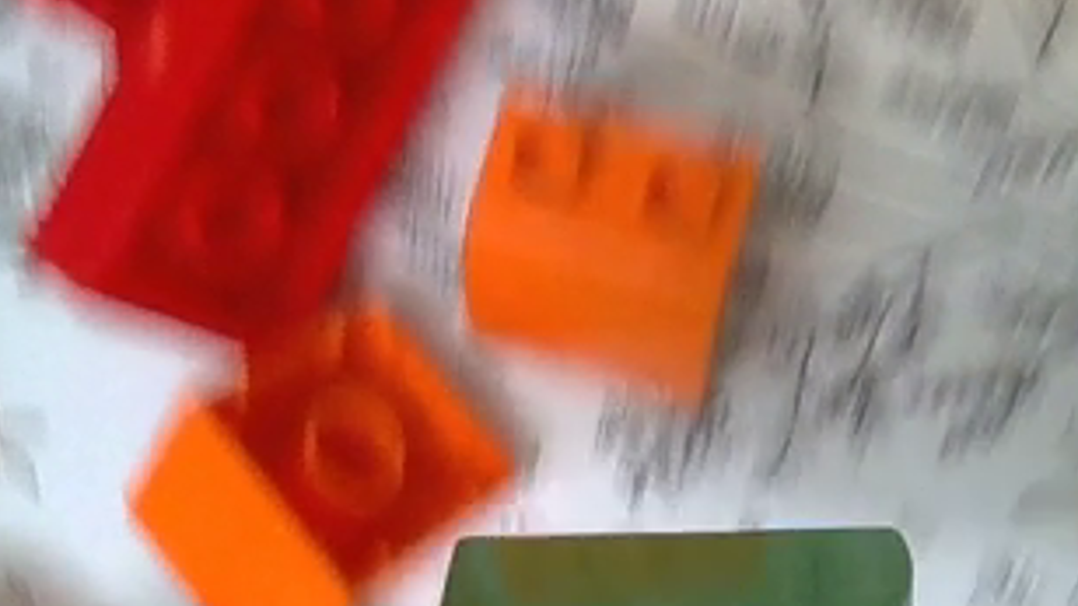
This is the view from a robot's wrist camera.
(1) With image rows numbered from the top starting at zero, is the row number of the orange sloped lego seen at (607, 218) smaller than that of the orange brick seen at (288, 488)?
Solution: yes
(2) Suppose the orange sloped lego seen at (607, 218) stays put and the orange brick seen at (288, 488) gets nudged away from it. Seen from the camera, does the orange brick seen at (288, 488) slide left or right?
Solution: left
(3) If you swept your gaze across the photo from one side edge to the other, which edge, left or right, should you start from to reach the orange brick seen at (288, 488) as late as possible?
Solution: right
